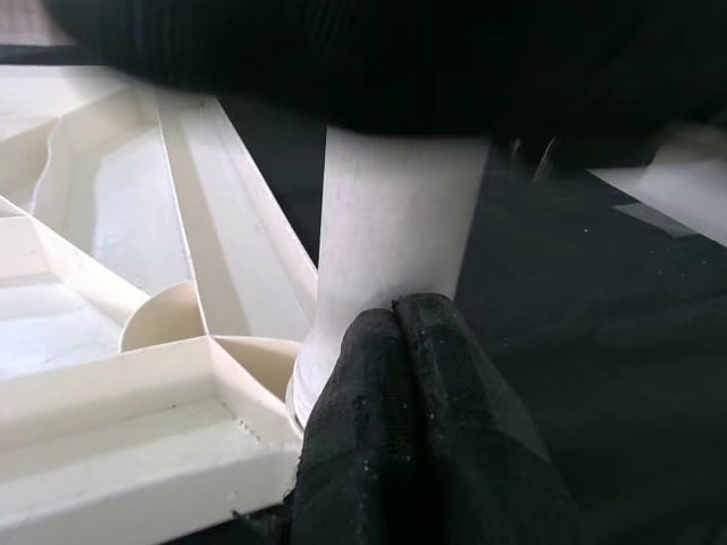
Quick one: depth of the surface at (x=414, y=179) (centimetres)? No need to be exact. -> 8 cm
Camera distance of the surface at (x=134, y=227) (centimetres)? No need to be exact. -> 28 cm
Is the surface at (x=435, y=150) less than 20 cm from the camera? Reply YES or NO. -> YES
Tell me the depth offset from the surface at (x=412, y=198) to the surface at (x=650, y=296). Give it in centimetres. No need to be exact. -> 21 cm
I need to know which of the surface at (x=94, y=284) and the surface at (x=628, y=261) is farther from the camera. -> The surface at (x=628, y=261)
